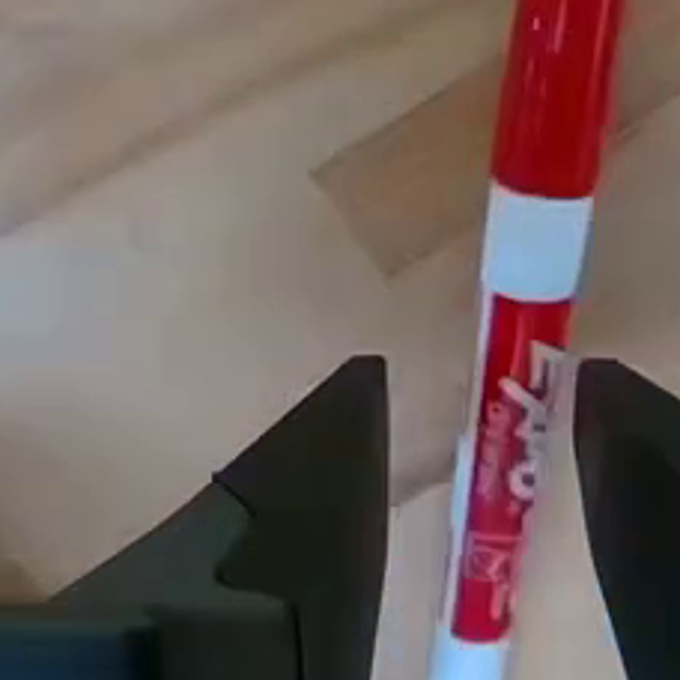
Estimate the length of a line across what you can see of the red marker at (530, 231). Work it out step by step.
Actual span ≈ 1.1 cm
Edge pixels: (488, 225), (585, 240)
Apparent span = √((585 − 488)² + (240 − 225)²) = 98 px
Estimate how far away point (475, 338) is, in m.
0.112
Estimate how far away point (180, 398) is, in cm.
13.0
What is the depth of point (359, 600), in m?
0.081
